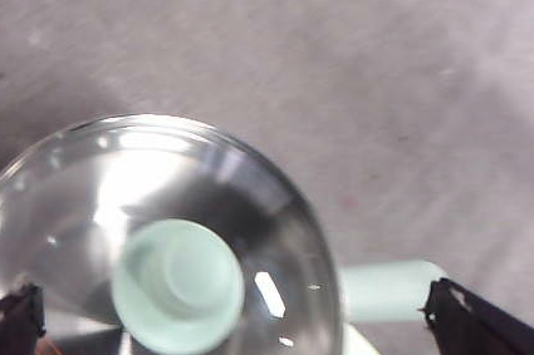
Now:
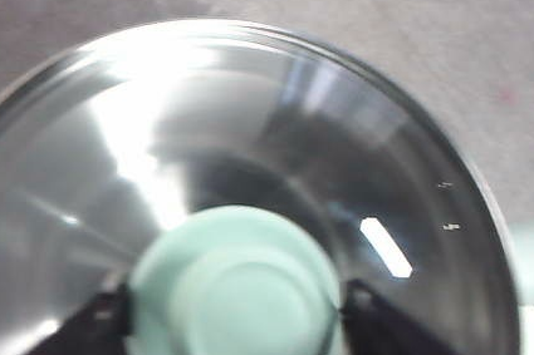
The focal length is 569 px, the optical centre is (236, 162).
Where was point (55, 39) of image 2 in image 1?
[15, 132]
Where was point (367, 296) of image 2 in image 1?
on the gripper
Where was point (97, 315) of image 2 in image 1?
on the gripper
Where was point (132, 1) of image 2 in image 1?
[79, 110]
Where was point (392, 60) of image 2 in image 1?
hidden
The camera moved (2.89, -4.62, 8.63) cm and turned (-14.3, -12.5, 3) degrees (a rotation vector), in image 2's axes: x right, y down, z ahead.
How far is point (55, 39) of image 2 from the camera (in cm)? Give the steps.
In image 1: (15, 132)
Lens distortion: small
With the camera's turn undone = (15, 132) rotated by (14.3, 12.5, -3) degrees = (138, -1)
Parallax in x = 138 - 55 = 83 px
Pixels from centre = 138 - 236 = -98 px
Depth = (focal length × move right - pixels from centre × move ahead) / parallax = (569 × 2.89 - (-98) × 8.63) / 83 = (1644.41 - (-845.74)) / 83 = 2490.15 / 83 = 30.0 cm
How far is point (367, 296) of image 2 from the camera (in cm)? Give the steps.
In image 1: it moves with the camera, so can't triangulate
Depth by eye ≈ 10.9 cm
